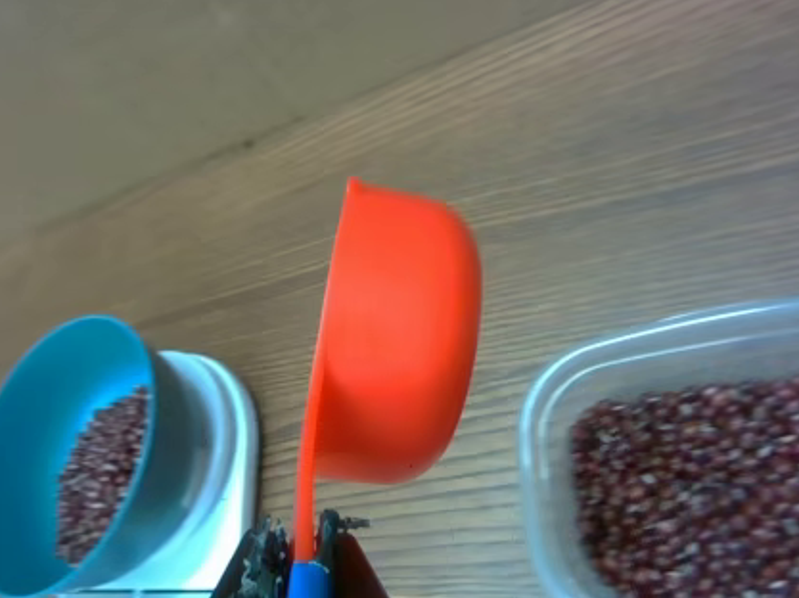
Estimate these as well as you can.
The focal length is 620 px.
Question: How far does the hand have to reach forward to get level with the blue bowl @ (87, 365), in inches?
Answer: 12.1 inches or so.

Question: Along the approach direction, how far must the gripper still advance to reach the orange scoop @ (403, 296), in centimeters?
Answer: Still 2.9 centimeters.

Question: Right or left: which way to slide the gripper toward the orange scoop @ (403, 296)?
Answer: Right!

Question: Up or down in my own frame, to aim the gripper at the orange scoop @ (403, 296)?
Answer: It's up.

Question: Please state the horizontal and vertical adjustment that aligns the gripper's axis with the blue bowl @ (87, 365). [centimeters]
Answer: Go 16.2 centimeters left and 12.6 centimeters down.

